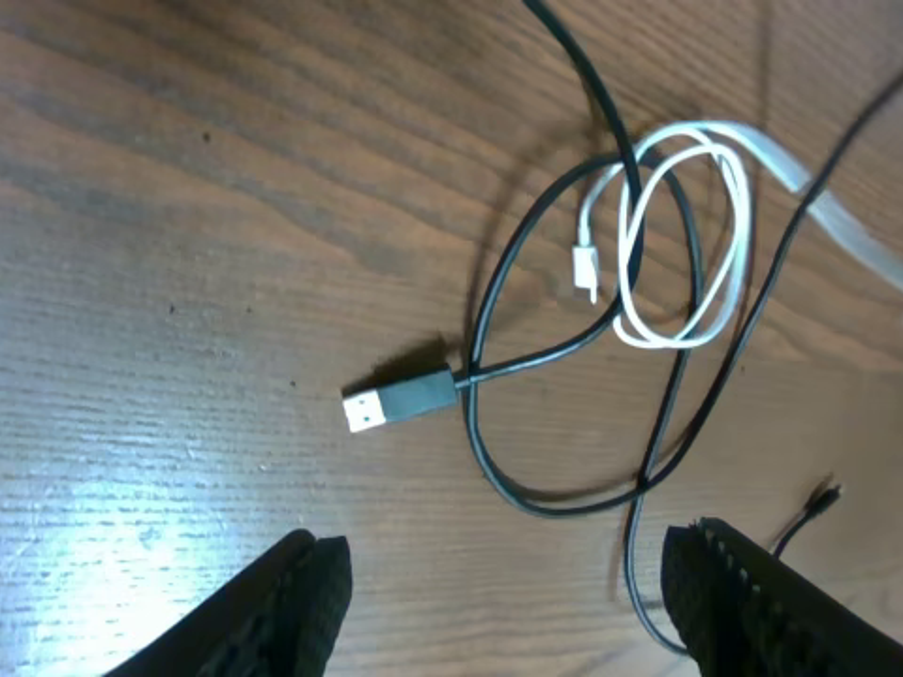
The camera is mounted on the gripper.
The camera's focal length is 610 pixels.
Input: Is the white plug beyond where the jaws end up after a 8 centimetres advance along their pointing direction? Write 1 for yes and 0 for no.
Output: 1
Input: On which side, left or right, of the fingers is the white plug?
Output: Right.
